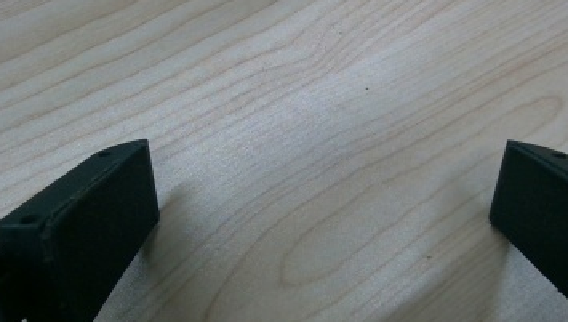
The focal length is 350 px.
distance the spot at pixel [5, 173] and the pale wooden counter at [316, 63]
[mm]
52 millimetres

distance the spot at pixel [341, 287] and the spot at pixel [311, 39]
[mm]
43 millimetres

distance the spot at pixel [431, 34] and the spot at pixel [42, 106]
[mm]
69 millimetres

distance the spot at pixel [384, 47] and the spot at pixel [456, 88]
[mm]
15 millimetres

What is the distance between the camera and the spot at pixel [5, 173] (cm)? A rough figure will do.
5 centimetres

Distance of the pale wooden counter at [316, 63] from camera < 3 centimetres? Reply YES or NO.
NO

